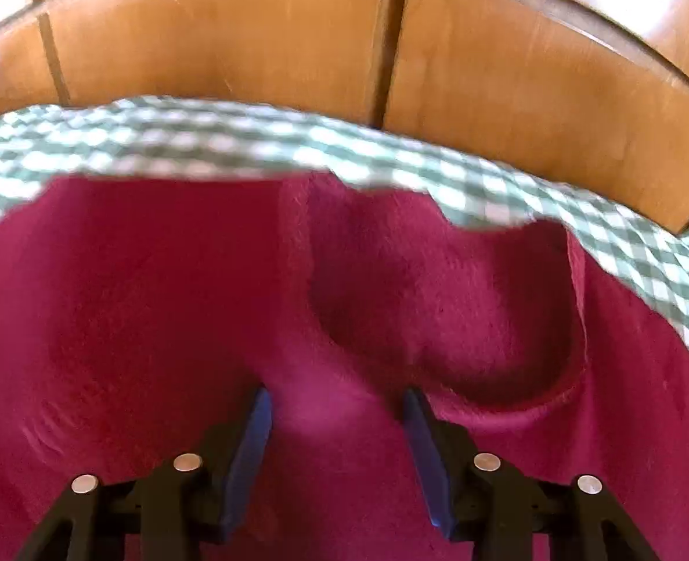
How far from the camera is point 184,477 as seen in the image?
70 millimetres

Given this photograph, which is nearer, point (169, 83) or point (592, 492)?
point (592, 492)

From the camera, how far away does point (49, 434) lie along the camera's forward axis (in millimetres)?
106

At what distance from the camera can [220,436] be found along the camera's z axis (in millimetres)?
89

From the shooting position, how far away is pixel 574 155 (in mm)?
266

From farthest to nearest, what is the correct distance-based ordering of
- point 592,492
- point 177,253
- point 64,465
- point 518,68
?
point 518,68 > point 177,253 > point 64,465 > point 592,492

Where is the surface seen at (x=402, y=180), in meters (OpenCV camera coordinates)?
(0.042, -0.073, 0.253)

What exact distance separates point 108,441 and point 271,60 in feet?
1.00

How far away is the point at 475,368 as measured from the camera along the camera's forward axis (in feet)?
0.48

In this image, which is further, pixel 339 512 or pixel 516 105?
pixel 516 105

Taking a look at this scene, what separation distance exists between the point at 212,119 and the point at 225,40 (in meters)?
0.08

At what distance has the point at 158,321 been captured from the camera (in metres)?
0.14

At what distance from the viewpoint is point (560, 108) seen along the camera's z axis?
0.786 feet

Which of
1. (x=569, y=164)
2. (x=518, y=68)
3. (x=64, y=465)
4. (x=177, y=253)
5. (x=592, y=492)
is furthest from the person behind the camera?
(x=569, y=164)

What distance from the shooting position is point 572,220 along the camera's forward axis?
25.4 centimetres

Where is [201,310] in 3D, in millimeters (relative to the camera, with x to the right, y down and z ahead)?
(-63, 12, 148)

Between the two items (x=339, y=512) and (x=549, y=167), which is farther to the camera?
(x=549, y=167)

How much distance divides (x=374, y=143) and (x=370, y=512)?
0.26 m

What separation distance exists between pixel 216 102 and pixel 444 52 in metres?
0.22

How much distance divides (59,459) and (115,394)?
0.04 metres

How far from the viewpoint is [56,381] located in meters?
0.12

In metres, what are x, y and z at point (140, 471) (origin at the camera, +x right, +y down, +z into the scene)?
(-0.076, 0.070, 0.104)

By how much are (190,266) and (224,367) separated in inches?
2.20
